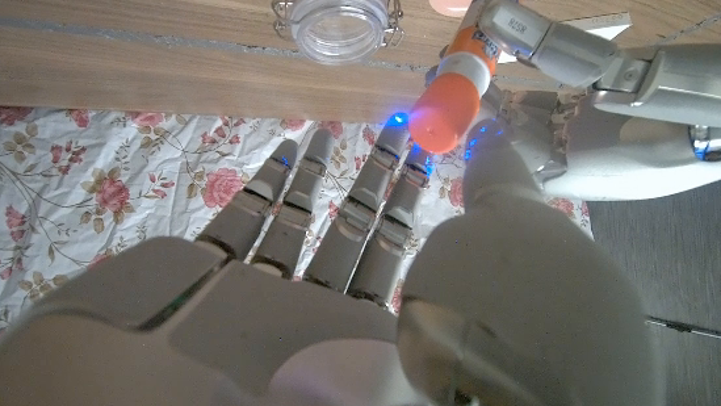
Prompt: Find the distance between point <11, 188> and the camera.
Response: 488 millimetres

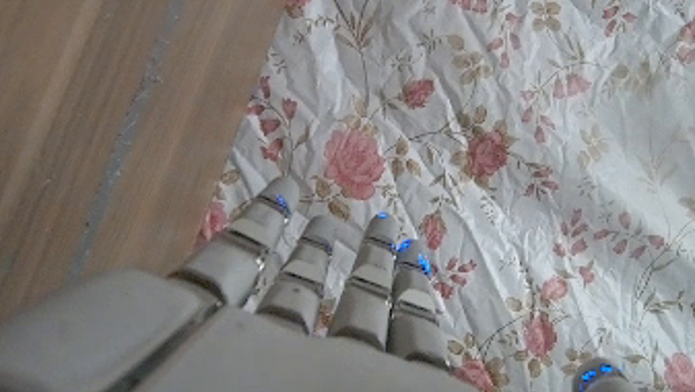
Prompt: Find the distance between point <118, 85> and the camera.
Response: 291 millimetres

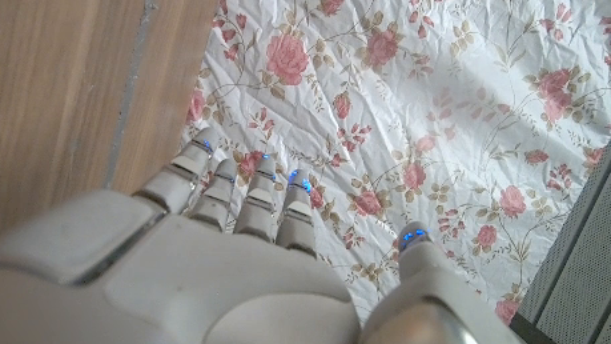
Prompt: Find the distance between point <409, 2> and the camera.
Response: 531 millimetres

